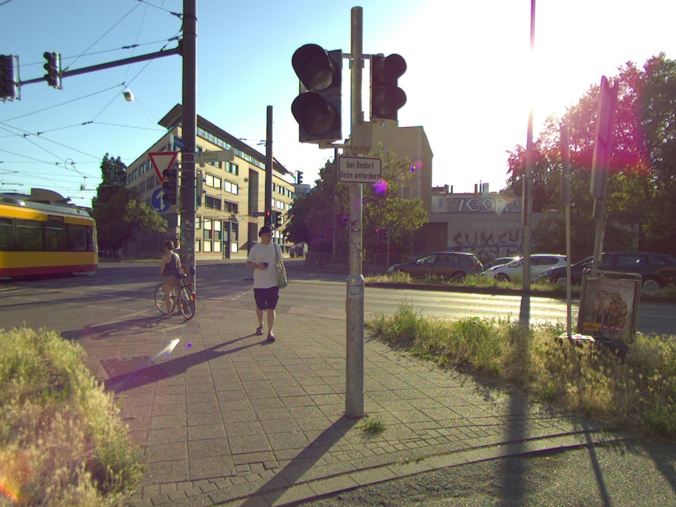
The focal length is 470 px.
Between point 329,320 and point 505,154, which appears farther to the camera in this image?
point 505,154

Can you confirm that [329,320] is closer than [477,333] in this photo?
No

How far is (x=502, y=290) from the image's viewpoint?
15.9 meters

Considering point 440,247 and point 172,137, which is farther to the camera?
point 440,247

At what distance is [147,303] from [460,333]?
25.5 feet

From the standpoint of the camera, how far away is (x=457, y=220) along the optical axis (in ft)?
143

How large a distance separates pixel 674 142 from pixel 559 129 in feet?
135

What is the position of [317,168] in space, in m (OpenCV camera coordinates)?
(-2.23, -8.63, 49.28)

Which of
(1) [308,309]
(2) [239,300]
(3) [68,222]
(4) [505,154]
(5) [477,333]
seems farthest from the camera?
(4) [505,154]

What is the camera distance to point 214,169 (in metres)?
78.3

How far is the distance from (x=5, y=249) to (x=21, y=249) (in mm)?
843

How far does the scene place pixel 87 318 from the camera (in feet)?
29.4

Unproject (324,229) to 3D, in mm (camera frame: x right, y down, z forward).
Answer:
(-1313, -2164, 43828)

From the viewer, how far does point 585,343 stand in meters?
5.69

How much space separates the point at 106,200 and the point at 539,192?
5924 centimetres

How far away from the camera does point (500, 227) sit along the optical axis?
43.1 m

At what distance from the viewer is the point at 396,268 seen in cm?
1871

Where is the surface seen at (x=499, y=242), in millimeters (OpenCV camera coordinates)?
(14298, -975, 43053)

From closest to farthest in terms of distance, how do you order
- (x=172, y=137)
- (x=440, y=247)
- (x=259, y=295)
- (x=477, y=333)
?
(x=477, y=333) < (x=259, y=295) < (x=172, y=137) < (x=440, y=247)

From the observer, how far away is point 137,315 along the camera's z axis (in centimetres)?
932

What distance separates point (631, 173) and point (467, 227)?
18.6 meters

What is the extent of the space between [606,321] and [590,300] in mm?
345

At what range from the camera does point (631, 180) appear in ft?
160
